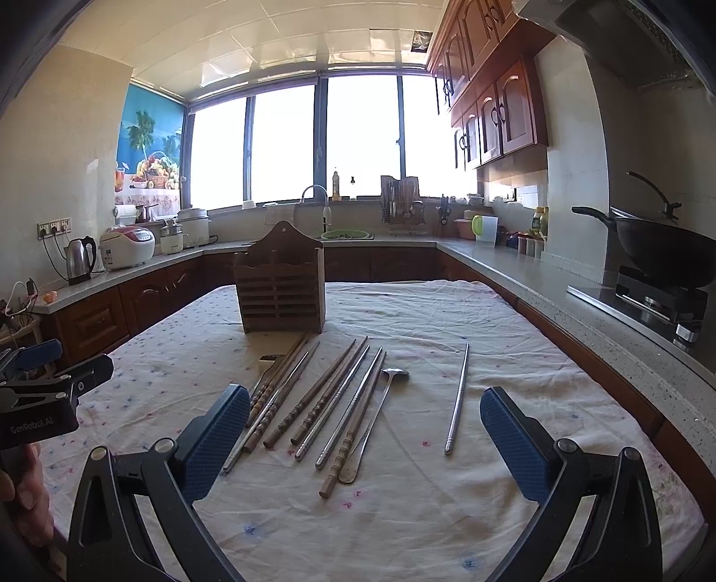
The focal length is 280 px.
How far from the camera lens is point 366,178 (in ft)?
6.620

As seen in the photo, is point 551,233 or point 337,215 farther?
point 337,215

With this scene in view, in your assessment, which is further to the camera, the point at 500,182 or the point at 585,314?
the point at 500,182

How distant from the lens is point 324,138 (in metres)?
1.927

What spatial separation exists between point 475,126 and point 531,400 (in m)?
1.622

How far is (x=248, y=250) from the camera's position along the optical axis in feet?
1.532

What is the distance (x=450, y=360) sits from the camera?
1.163 feet

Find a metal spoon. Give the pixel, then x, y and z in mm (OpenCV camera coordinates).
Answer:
(394,372), at (36, 78, 322)

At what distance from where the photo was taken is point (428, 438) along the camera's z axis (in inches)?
8.70

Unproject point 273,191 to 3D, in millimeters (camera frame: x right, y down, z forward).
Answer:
(-770, -980, 2102)

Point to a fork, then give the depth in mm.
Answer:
(268, 360), 357 mm

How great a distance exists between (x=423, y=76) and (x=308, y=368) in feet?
8.225

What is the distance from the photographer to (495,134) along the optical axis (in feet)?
3.443

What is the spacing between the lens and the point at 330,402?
0.275m

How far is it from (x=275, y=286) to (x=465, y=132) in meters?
1.710

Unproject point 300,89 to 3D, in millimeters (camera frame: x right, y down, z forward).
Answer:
(-556, -1887, 1794)

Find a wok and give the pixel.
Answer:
(666,255)

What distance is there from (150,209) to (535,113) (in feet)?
7.902

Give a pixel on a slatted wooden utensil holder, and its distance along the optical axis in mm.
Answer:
(281,286), 429 mm

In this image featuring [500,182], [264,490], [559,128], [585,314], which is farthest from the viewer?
[500,182]

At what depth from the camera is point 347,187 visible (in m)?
1.958

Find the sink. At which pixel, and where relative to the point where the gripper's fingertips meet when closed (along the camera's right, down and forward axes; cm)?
(344,235), offset (-11.6, -46.3, 147.8)
